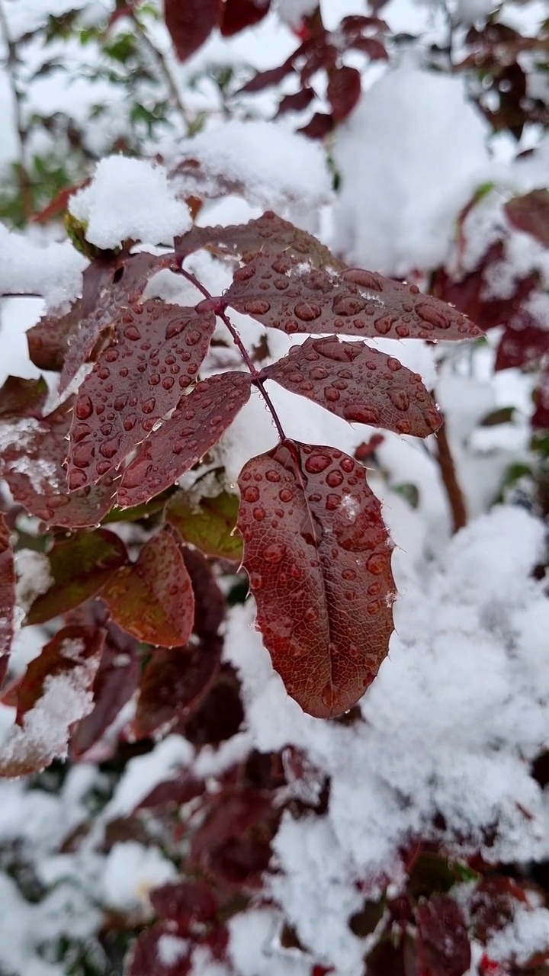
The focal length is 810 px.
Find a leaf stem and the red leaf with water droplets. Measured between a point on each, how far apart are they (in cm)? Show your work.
Leaf stem: at (239, 345), depth ≈ 20.1 cm
Red leaf with water droplets: at (316, 572), depth ≈ 17.4 cm
Difference in the image plane ≈ 5.6 cm
Depth difference = 20.1 - 17.4 = 2.7 cm
Straight-line distance = √(difference in the image plane² + depth difference²) = √(5.6² + 2.7²) = 6.2 cm
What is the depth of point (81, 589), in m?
0.257
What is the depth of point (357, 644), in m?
0.175
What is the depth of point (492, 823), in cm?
27.5
